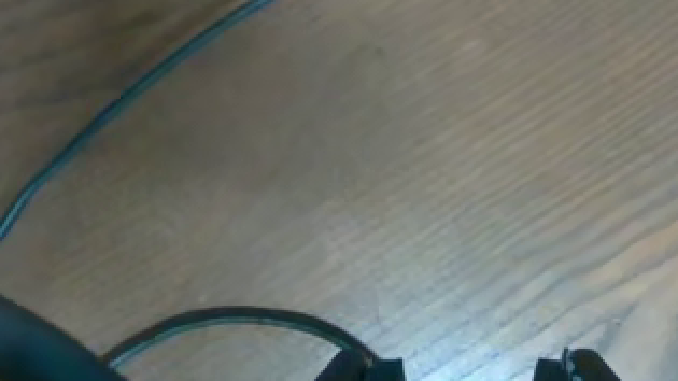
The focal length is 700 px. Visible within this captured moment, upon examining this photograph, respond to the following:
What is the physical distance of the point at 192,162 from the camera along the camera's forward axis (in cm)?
27.9

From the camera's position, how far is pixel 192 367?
27.0cm

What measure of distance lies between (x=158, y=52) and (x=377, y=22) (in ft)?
0.283

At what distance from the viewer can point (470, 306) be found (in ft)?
0.900

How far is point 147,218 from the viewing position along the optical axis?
27.6 centimetres

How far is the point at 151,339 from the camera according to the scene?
0.887 feet

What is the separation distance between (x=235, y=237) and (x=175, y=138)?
0.044m

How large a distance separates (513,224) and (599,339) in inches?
2.28

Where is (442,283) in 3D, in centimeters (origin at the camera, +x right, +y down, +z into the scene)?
(4.1, 3.6, 27.5)

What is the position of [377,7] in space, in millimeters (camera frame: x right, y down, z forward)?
(16, -76, 289)

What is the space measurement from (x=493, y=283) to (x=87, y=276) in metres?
0.150

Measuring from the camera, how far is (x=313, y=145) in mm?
281

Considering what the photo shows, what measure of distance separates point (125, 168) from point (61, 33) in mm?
58

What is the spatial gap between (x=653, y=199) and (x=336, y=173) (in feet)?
0.439

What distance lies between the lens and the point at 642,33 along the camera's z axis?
290mm

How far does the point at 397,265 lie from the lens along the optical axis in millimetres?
276

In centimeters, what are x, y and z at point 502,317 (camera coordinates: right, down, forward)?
(6.5, 5.0, 27.4)

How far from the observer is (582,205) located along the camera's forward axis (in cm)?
28.0
